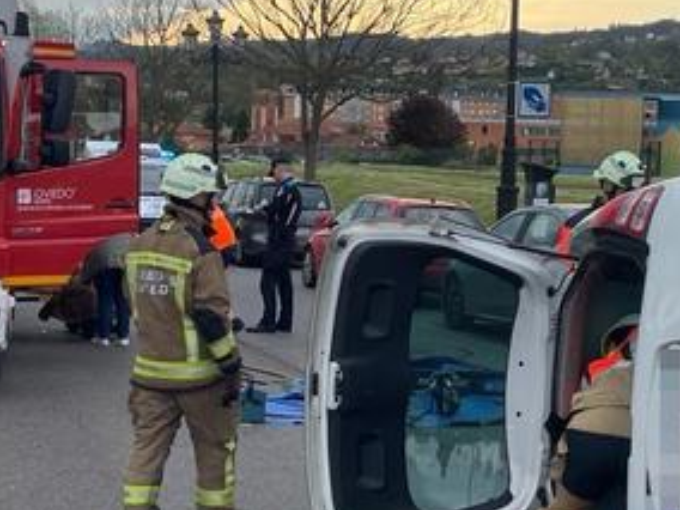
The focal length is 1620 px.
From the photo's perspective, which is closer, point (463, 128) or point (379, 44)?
point (379, 44)

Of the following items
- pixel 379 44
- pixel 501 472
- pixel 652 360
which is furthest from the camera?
pixel 379 44

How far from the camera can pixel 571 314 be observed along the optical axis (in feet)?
19.6

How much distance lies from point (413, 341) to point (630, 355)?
129 cm

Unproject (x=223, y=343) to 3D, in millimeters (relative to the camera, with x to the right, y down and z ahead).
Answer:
(-513, 391, 7146)

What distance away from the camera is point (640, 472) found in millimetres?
4831

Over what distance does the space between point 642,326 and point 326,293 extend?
5.66 feet

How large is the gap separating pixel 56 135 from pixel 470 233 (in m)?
5.84

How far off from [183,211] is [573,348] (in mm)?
2146

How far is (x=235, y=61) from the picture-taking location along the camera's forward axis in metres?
43.2

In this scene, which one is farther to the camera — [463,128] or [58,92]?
[463,128]

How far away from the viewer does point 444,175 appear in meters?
54.6

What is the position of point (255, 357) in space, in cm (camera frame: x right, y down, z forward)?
(-74, 90, 1417)

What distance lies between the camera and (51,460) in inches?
362

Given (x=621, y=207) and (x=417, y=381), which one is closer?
(x=621, y=207)

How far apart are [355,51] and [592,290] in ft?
108

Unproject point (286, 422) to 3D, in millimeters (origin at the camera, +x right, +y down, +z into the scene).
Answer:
(-361, 1121, 10854)

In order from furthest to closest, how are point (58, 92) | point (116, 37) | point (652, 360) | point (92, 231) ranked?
point (116, 37)
point (92, 231)
point (58, 92)
point (652, 360)

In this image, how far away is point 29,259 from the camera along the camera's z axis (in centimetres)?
1351

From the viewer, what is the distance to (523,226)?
16.2 metres

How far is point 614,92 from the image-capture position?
229 ft

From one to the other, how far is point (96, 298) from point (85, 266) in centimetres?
473

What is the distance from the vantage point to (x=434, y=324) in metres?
6.56
